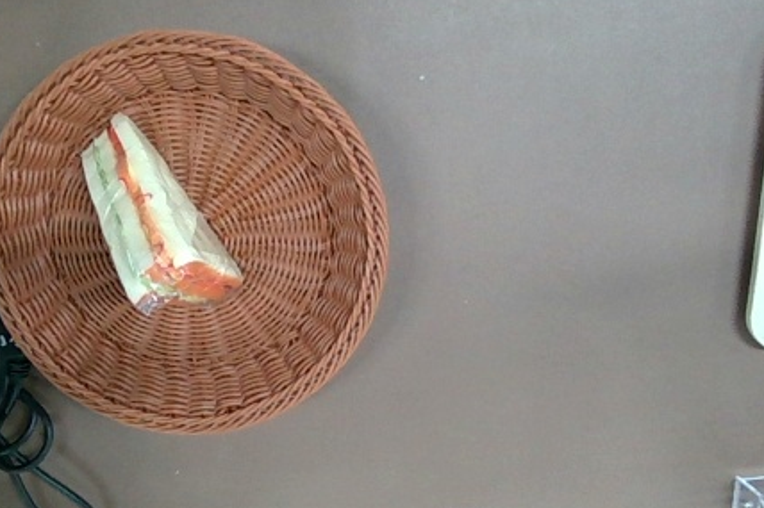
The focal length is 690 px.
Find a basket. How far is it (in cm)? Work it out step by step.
Location: (297, 248)
Opposite edges: (183, 32), (183, 432)
Apparent size = 432 − 32 = 400 px
True size ≈ 28.9 cm
Depth = focal length × true size / apparent size = 690 × 28.9 / 400 = 49.9 cm
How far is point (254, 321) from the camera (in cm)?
55.4
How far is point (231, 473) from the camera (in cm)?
60.6
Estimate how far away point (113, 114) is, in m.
0.513
